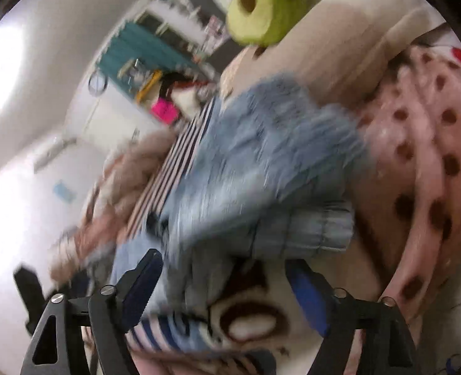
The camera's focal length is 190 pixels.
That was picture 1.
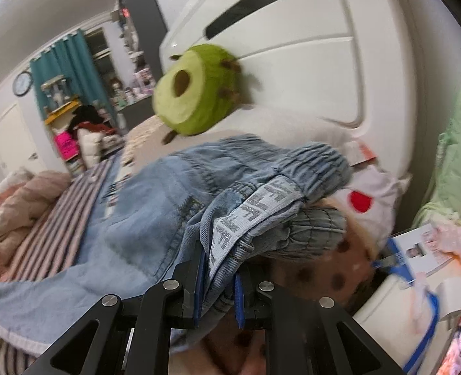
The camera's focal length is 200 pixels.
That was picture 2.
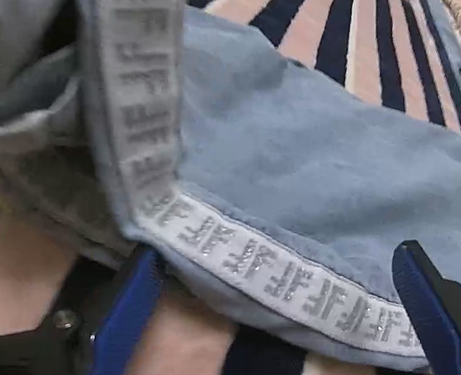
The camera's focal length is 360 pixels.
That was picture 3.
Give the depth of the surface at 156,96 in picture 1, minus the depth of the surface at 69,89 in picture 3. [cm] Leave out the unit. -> 260.4
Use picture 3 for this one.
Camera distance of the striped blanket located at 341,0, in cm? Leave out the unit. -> 45.0
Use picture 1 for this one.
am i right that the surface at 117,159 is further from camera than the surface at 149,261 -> Yes.
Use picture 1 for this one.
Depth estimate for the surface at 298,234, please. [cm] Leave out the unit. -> 9.9
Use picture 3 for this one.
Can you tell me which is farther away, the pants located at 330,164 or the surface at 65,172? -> pants located at 330,164
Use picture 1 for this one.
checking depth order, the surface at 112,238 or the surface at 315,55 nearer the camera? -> surface at 315,55
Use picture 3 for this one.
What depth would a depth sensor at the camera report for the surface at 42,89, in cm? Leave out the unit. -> 9.0
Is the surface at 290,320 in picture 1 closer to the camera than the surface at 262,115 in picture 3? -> Yes.
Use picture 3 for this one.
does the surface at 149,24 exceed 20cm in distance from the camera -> No.
